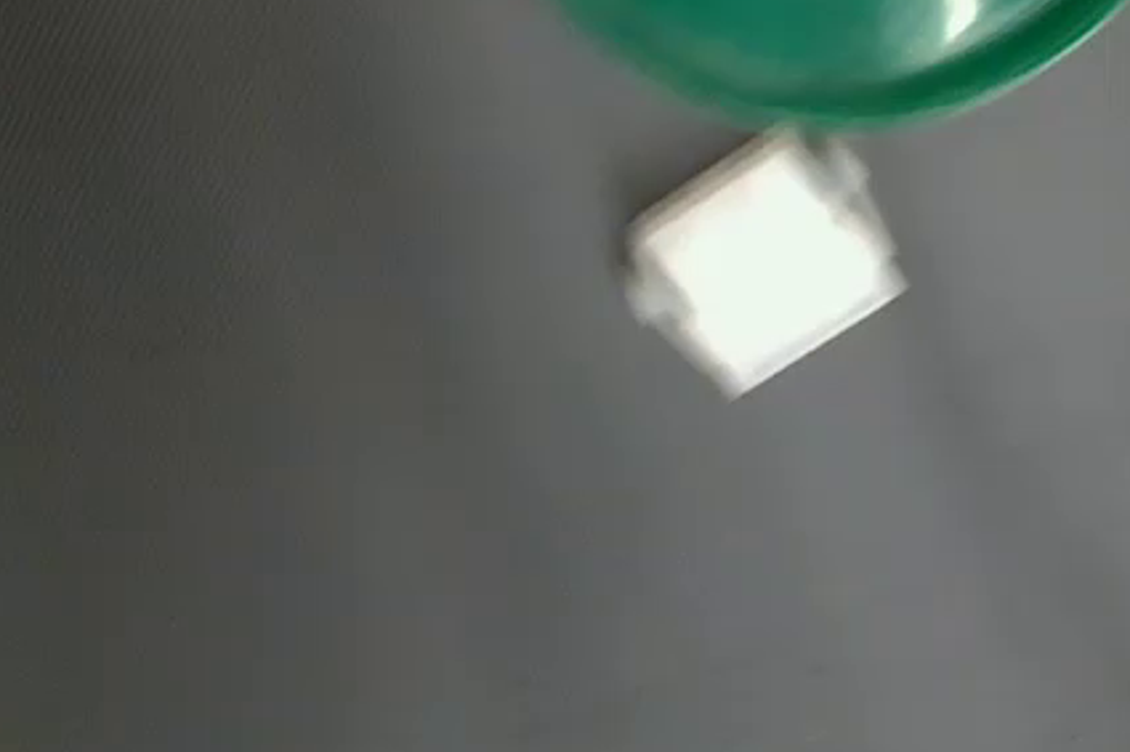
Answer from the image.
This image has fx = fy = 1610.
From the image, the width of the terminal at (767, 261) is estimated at 33 millimetres.
